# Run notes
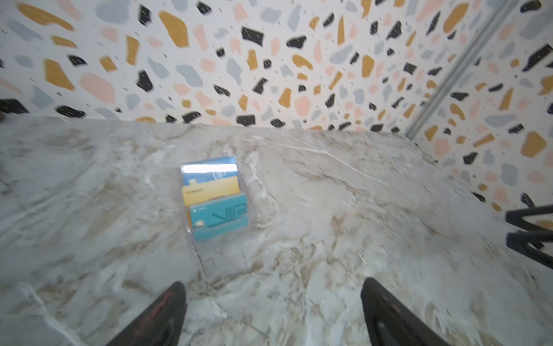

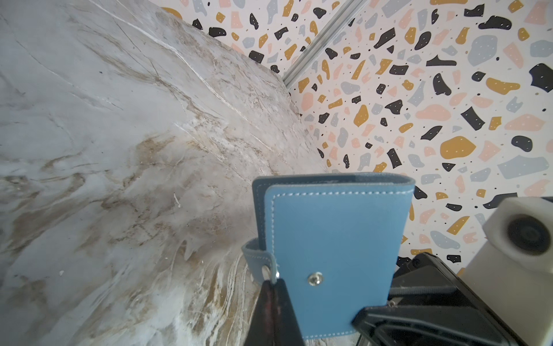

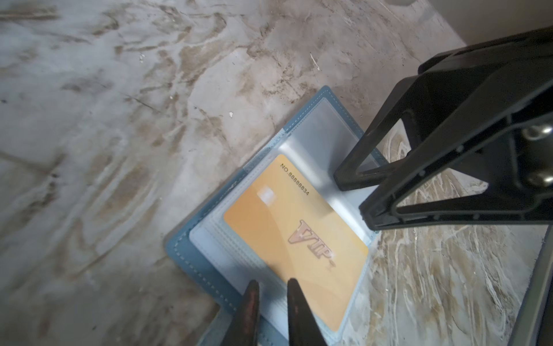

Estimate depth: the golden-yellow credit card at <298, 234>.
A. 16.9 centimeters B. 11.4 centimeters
B. 11.4 centimeters
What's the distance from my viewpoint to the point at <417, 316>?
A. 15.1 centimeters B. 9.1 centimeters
A. 15.1 centimeters
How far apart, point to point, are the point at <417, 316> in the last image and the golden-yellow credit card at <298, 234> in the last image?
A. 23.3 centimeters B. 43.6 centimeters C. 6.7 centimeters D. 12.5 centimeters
D. 12.5 centimeters
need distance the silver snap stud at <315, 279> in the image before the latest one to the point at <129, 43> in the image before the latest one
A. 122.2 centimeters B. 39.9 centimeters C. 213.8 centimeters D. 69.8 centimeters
B. 39.9 centimeters
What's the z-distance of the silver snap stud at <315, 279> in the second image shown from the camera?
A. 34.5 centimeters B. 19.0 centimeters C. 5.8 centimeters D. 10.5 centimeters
D. 10.5 centimeters
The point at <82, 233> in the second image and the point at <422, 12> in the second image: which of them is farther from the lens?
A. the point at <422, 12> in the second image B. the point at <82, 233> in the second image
A. the point at <422, 12> in the second image
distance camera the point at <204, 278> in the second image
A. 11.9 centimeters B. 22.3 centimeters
B. 22.3 centimeters
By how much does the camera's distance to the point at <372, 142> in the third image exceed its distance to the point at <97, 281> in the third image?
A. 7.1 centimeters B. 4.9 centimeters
B. 4.9 centimeters
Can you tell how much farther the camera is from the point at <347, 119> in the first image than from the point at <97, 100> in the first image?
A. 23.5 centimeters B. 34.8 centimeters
A. 23.5 centimeters
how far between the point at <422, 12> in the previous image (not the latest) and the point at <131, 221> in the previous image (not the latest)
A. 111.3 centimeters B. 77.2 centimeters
B. 77.2 centimeters
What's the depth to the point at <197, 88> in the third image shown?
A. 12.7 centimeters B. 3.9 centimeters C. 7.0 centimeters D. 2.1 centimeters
A. 12.7 centimeters
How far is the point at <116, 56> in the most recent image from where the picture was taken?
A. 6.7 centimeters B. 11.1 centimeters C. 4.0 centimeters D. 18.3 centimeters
B. 11.1 centimeters
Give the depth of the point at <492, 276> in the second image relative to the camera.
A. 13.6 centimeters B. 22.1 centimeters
A. 13.6 centimeters
